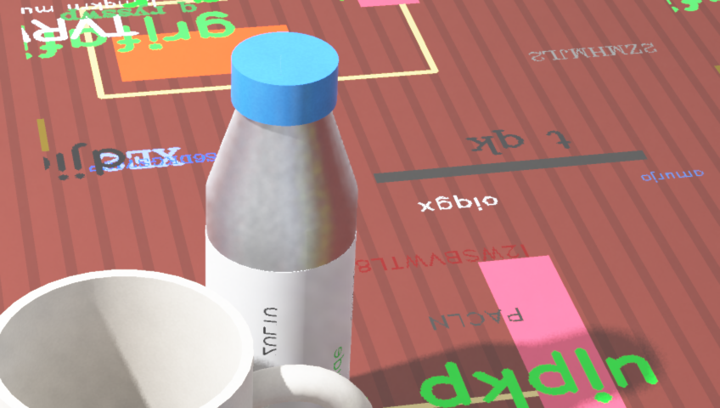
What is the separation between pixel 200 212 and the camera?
2.433ft

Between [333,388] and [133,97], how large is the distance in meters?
0.296

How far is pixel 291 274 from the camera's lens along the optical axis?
0.569 meters

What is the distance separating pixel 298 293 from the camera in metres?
0.573

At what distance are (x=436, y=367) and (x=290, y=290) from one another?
0.372ft

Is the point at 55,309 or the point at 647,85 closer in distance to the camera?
the point at 55,309

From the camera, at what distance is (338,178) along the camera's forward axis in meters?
0.565

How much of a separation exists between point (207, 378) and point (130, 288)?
0.034 m

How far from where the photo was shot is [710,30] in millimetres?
876

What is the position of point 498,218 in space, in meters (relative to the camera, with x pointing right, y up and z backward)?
(0.052, -0.005, -0.747)

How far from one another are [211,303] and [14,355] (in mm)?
56

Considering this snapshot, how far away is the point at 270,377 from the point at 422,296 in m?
0.173

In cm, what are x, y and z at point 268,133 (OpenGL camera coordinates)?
(-2.5, 2.0, -55.3)

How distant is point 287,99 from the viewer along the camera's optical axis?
0.544 metres

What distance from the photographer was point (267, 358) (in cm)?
58.6

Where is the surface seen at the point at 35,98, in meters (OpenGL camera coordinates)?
(-0.132, 0.043, -0.805)

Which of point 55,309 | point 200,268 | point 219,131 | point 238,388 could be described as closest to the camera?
point 238,388

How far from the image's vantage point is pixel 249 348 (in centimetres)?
53.0

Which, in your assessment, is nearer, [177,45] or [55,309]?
[55,309]

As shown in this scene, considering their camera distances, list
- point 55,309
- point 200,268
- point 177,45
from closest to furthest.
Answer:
point 55,309
point 200,268
point 177,45

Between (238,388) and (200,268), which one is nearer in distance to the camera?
(238,388)

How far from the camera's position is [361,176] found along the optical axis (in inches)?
30.19
